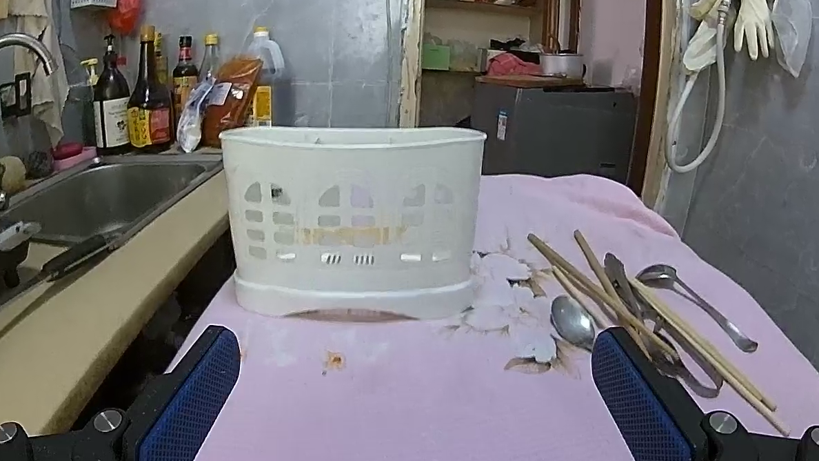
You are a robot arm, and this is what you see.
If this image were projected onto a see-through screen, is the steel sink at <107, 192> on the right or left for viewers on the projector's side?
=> Left.
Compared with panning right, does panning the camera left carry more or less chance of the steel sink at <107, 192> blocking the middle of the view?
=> More.
